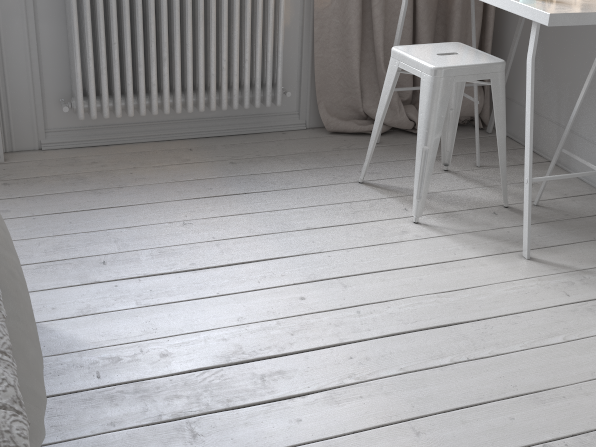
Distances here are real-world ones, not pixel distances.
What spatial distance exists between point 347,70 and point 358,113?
0.69 ft

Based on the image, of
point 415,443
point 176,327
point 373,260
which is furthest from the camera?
point 373,260

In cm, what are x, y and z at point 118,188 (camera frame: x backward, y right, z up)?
(-322, -65, 13)

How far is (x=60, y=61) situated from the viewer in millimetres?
3469

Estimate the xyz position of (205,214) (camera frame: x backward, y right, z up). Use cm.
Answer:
(-305, -32, 3)

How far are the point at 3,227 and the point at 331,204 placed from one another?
154 cm

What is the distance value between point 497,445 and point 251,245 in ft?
3.76

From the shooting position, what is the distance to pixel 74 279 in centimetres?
260

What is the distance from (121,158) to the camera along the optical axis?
11.5 feet

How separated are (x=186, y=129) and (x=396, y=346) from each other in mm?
1739

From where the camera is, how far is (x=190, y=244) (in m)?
2.83

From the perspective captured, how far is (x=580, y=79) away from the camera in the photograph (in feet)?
11.4

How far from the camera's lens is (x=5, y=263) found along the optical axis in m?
1.64

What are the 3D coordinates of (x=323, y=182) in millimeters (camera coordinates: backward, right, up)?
(-3364, 97, 155)

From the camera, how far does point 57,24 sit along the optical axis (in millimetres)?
3410

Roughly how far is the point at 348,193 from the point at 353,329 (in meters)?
0.96

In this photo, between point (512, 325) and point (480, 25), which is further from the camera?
point (480, 25)

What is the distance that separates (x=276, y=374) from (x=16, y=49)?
6.06 feet

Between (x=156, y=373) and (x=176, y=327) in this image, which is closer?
(x=156, y=373)

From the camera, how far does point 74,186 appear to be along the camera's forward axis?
3225 mm

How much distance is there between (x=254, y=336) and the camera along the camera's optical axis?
235 centimetres

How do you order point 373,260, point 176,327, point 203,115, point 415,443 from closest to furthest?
point 415,443
point 176,327
point 373,260
point 203,115
